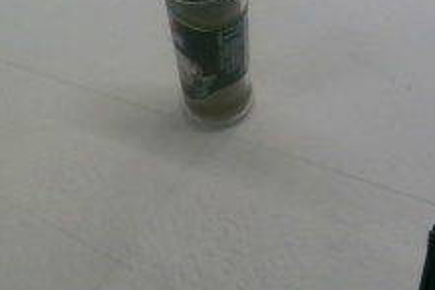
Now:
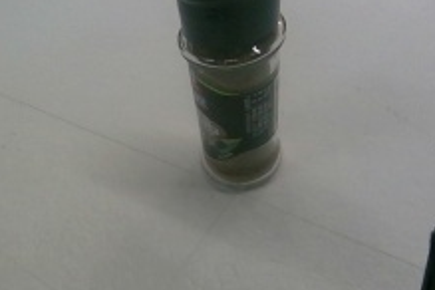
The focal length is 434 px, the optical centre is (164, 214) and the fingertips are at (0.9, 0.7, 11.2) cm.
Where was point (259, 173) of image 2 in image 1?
[234, 113]
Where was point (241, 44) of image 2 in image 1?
out of view
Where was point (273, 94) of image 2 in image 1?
[243, 32]
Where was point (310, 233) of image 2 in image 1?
[281, 162]
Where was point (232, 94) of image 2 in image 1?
[206, 30]
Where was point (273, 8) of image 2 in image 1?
out of view
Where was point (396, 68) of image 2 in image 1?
[356, 19]
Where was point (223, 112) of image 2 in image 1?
[198, 49]
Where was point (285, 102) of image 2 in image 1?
[255, 47]
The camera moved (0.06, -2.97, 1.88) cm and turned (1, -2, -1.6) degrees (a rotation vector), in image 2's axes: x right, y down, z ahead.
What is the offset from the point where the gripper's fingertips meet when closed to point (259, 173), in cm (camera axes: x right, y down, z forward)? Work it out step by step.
In image 1: (234, 113)
Lens distortion: small
Without the rotation = (234, 113) rotated by (-1, 2, 1.6) degrees = (252, 123)
Disparity in y = 123 - 173 = -50 px
Pixels from centre = 123 - 214 = -91 px
Depth = (focal length · move down - pixels from centre · move ahead) / disparity = (434 · (-2.97) - (-91) · 1.88) / (-50) = (-1288.98 - (-171.08)) / (-50) = -1117.9 / (-50) = 22.4 cm
Right of the camera = (x - centre x) · depth / focal length = (259 - 164) · 22.4 / 434 = 4.9 cm
Down from the camera = (y - centre y) · depth / focal length = (173 - 214) · 22.4 / 434 = -2.1 cm
From the fingertips = (right, down, depth) - fingertips = (4.9, -2.1, 22.4) - (0.9, 0.7, 11.2) = (4.0, -2.8, 11.2) cm
Would the fingertips close on that exact spot? no
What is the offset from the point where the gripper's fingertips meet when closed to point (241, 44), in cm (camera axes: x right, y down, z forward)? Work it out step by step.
In image 1: out of view, so can't triangulate
Depth by eye ≈ 15.6 cm
Right of the camera = (x - centre x) · depth / focal length = (241 - 164) · 15.6 / 434 = 2.8 cm
Down from the camera = (y - centre y) · depth / focal length = (44 - 214) · 15.6 / 434 = -6.1 cm
From the fingertips = (right, down, depth) - fingertips = (2.8, -6.1, 15.6) - (0.9, 0.7, 11.2) = (1.9, -6.8, 4.4) cm
Would the fingertips close on that exact spot? no
